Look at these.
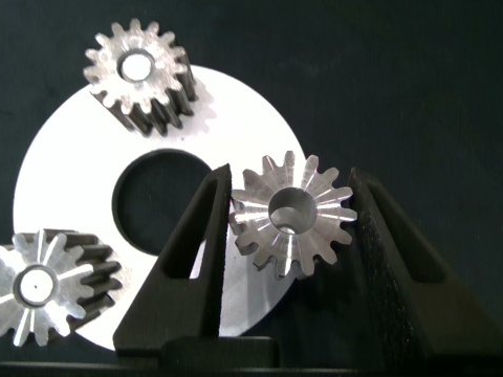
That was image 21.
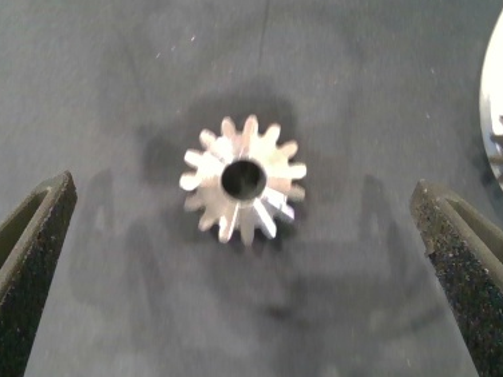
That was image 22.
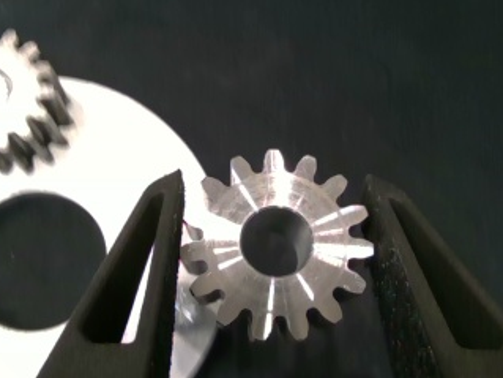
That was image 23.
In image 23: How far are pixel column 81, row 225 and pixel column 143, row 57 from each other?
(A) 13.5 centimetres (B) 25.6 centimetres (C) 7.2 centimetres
C
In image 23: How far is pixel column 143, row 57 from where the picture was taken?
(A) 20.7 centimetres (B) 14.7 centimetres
A
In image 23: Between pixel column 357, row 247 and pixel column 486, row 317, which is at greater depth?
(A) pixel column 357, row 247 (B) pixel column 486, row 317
A
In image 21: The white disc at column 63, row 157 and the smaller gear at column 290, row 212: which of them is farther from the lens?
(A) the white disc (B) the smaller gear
A
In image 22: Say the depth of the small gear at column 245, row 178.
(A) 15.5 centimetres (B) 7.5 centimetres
A
